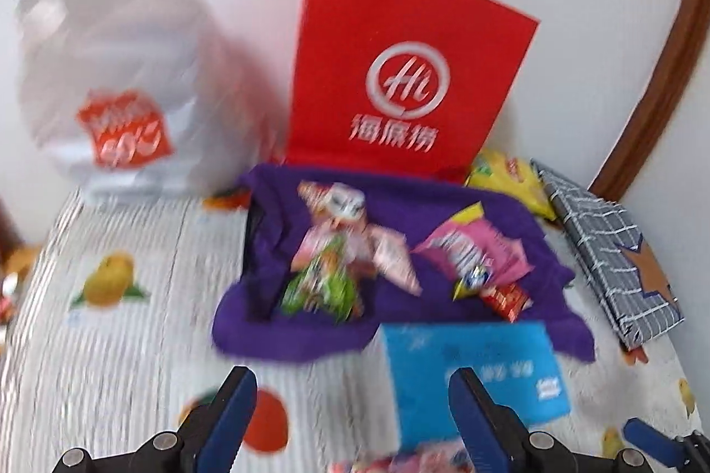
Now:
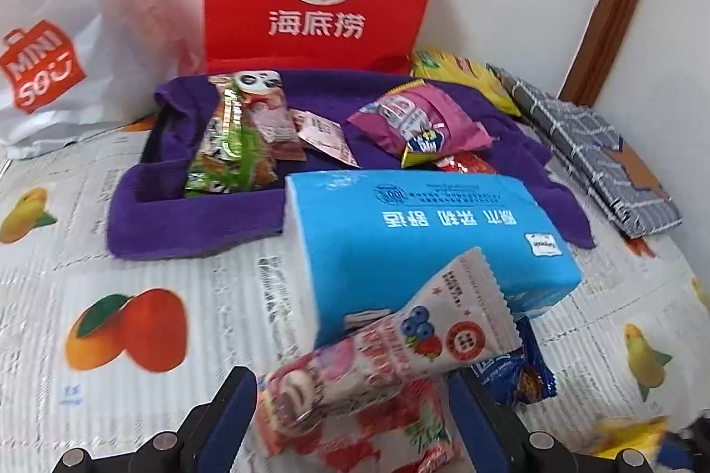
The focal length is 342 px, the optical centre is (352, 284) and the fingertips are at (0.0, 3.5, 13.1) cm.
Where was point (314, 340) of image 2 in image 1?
[392, 452]
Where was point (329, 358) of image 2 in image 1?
[402, 466]
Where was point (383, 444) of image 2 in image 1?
out of view
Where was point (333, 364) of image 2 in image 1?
[405, 471]
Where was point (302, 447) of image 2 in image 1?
out of view
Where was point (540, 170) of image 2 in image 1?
[562, 297]
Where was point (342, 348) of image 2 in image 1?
[412, 462]
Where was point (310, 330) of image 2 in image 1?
[387, 443]
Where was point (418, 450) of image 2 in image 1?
out of view
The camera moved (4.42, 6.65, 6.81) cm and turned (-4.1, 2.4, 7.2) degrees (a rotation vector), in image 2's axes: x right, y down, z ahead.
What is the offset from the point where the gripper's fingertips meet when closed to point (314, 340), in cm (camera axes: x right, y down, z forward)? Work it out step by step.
Match in image 1: (392, 452)
Lens distortion: too large to triangulate
Estimated depth ~ 13.5 cm
Right of the camera = (x - centre x) * depth / focal length = (314 - 352) * 13.5 / 342 = -1.5 cm
Down from the camera = (y - centre y) * depth / focal length = (340 - 284) * 13.5 / 342 = 2.2 cm
From the fingertips = (right, down, depth) - fingertips = (-1.5, 2.2, 13.5) - (0.0, 3.5, 13.1) = (-1.5, -1.3, 0.4) cm
If I closed now, would that point be between the fingertips? maybe
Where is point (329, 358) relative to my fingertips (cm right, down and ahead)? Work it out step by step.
Match in image 1: (402, 466)
Lens distortion: too large to triangulate
Estimated depth ~ 12.5 cm
Right of the camera = (x - centre x) * depth / focal length = (329 - 352) * 12.5 / 342 = -0.8 cm
Down from the camera = (y - centre y) * depth / focal length = (358 - 284) * 12.5 / 342 = 2.7 cm
From the fingertips = (right, down, depth) - fingertips = (-0.8, 2.7, 12.5) - (0.0, 3.5, 13.1) = (-0.8, -0.8, -0.6) cm
If I closed now, would that point be between the fingertips? yes
